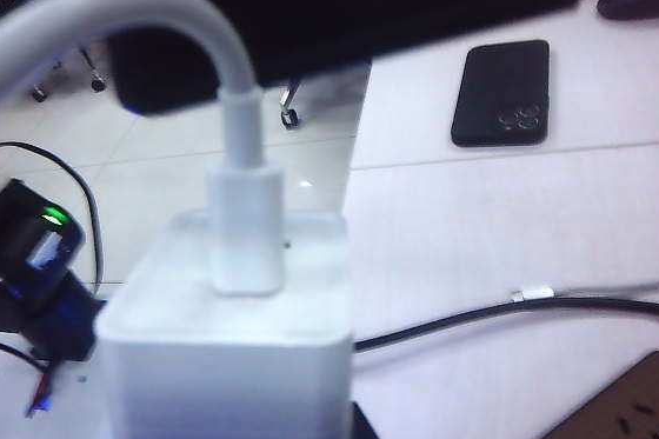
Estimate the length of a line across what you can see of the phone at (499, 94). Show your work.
Physical span ≈ 8.6 cm
Edges: (458, 94), (548, 94)
Apparent span = 548 − 458 = 90 px
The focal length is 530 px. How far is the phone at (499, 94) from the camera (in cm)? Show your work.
Depth = focal length × physical span ÷ apparent span = 530 × 8.6 ÷ 90 = 50.6 cm
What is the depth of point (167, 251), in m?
0.09
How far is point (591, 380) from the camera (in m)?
0.33
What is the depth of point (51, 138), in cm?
256.5
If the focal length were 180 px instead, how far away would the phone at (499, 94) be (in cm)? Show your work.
Depth = focal length × physical span ÷ apparent span = 180 × 8.6 ÷ 90 = 17.2 cm
